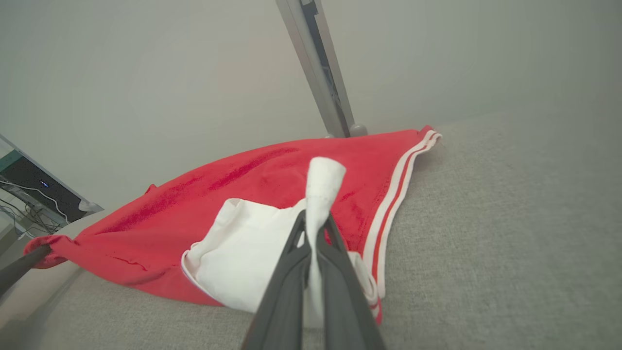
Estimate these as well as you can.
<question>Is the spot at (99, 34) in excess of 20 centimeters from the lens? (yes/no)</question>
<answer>Yes</answer>
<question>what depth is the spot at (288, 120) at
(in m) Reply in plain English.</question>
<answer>The spot at (288, 120) is at a depth of 0.553 meters.</answer>
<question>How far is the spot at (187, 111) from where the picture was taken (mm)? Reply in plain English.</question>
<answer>From where the picture was taken, the spot at (187, 111) is about 586 millimeters away.</answer>
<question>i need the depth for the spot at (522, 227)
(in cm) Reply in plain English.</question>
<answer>The estimated depth of the spot at (522, 227) from the camera is 15.8 centimeters.</answer>
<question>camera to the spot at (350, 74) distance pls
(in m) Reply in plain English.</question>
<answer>The depth of the spot at (350, 74) is 0.472 meters.</answer>
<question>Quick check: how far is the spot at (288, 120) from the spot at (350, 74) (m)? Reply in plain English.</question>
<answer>The distance separating the spot at (288, 120) and the spot at (350, 74) is roughly 0.165 meters.</answer>
